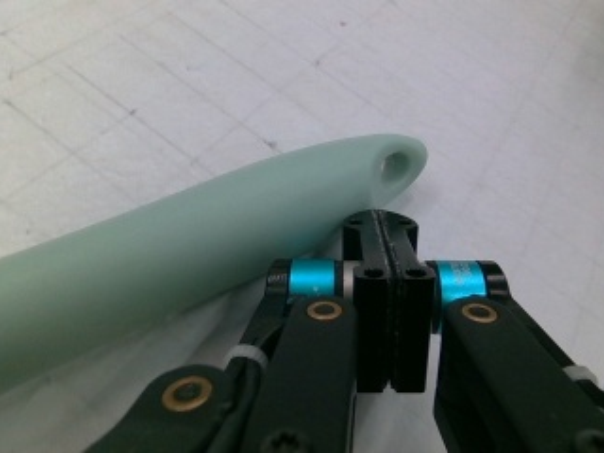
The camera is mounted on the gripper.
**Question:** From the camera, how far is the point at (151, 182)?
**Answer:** Maybe 11.0 cm.

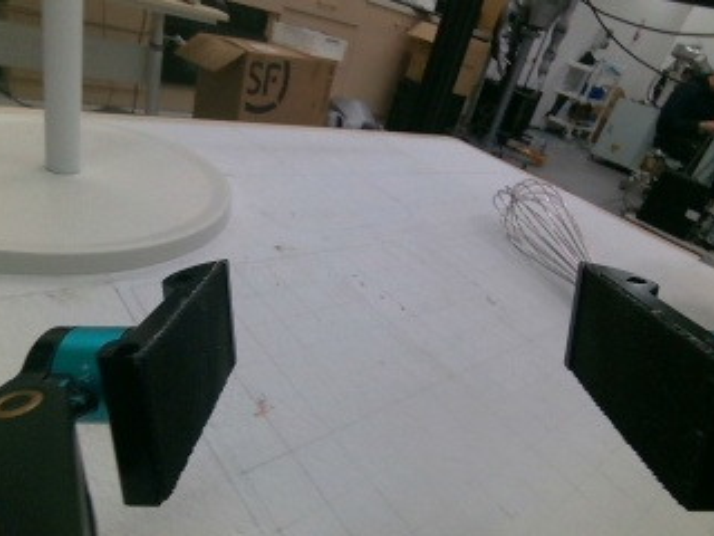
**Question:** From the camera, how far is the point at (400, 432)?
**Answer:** Maybe 20.1 cm.

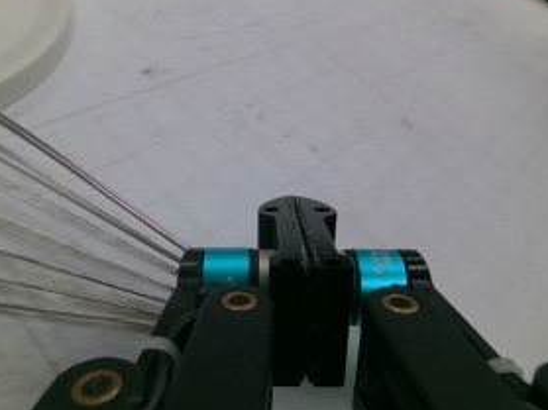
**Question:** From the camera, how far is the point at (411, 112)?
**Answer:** Maybe 26.1 cm.

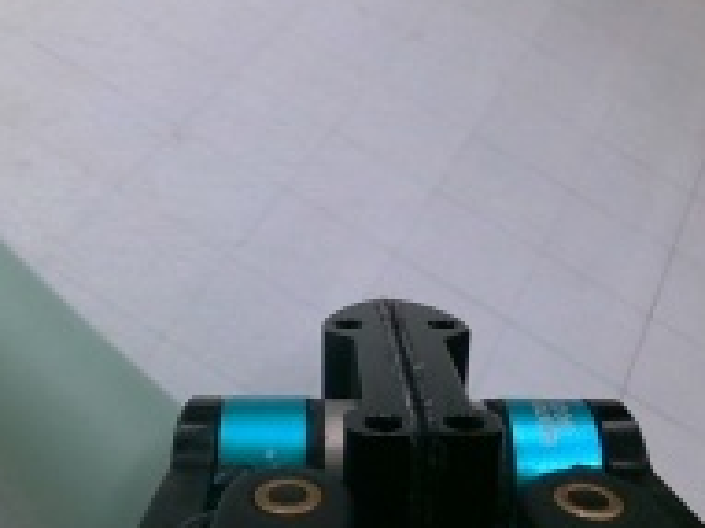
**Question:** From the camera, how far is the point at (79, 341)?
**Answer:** Maybe 9.2 cm.

